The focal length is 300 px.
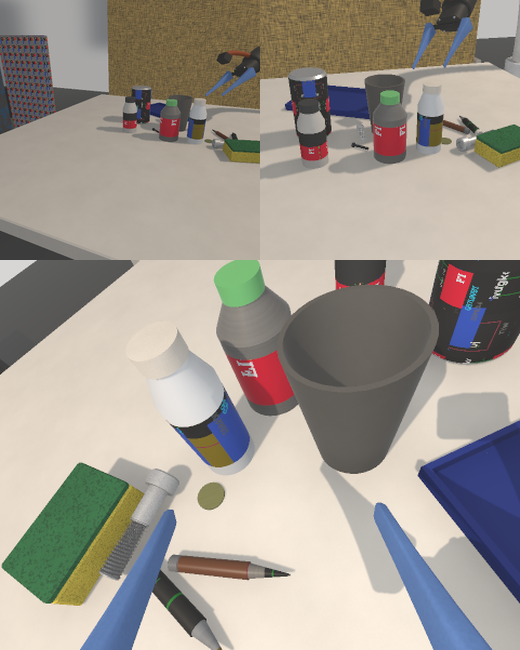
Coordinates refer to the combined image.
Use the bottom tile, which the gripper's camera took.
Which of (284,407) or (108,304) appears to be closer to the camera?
(284,407)

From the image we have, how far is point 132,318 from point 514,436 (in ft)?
1.457

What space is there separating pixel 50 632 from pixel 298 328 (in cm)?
27.2

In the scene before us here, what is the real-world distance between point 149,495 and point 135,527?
0.082 ft

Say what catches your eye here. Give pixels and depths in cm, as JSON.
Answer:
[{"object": "coin", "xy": [211, 495], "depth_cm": 23.7}, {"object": "bottle", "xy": [191, 397], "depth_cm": 17.0}, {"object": "bolt", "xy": [140, 520], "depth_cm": 22.4}, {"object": "sponge", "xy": [73, 536], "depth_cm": 21.6}, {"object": "cup", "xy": [355, 355], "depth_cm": 19.0}, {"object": "marker", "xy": [221, 568], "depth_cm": 19.7}]

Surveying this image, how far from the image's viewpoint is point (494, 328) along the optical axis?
0.202 metres

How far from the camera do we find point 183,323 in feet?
1.224

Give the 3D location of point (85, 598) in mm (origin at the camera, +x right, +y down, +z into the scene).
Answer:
(-131, 108, 225)

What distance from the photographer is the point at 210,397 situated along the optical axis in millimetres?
177

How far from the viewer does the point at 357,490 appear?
21.0 centimetres

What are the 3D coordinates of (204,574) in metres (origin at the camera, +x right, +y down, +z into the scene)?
(-0.037, 0.082, 0.203)

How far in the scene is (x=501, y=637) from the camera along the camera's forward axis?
15.3 cm

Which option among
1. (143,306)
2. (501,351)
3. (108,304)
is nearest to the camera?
(501,351)

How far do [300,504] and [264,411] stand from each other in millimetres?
90

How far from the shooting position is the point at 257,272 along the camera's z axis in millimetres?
176

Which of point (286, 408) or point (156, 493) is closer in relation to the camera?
point (156, 493)

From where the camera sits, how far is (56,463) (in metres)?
0.308

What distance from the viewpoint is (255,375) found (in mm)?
220
